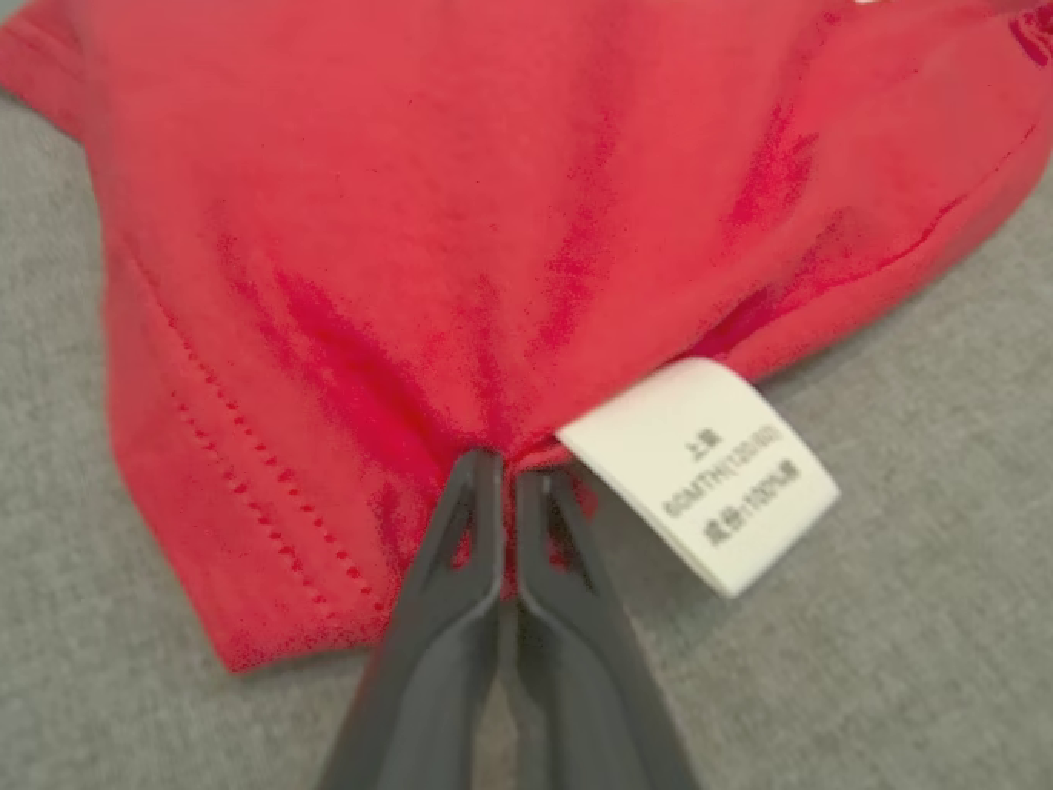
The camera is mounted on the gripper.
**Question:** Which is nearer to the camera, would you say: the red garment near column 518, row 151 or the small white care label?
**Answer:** the small white care label

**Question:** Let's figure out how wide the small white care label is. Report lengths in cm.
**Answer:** approximately 2.8 centimeters

